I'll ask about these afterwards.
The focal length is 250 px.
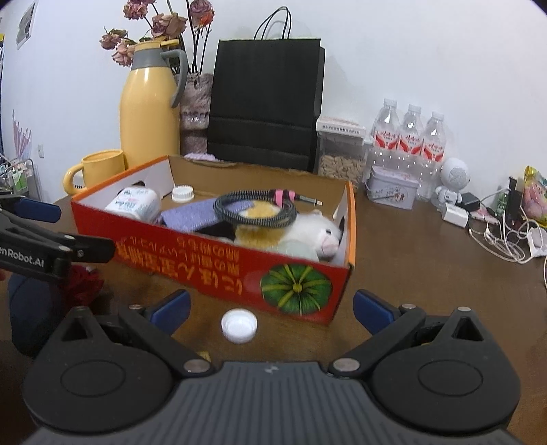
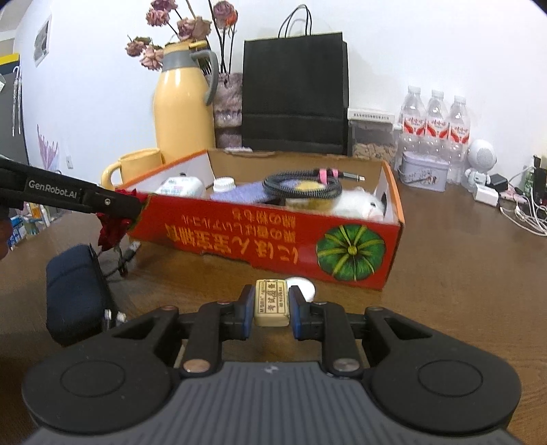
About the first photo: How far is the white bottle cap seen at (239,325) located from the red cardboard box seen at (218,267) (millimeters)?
52 mm.
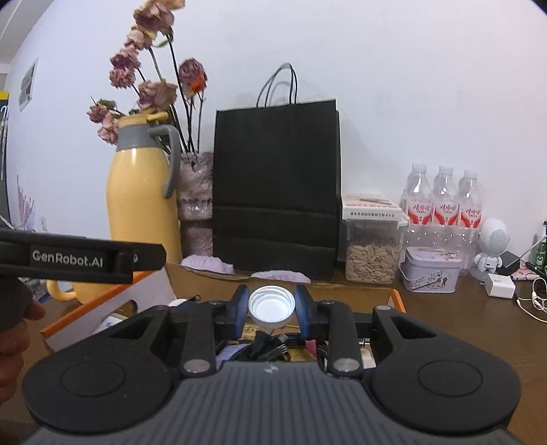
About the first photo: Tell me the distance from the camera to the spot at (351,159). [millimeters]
504 mm.
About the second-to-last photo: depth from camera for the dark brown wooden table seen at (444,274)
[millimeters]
230 mm.
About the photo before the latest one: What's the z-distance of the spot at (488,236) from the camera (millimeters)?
296 mm.
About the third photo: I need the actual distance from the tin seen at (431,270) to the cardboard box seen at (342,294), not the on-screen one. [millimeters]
212 mm.
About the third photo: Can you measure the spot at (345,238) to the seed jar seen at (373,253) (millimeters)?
59 mm.
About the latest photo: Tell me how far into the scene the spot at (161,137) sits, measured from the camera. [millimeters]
419 mm.
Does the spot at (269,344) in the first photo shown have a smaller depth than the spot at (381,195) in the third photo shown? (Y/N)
Y.
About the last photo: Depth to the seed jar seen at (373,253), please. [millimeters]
423 mm.
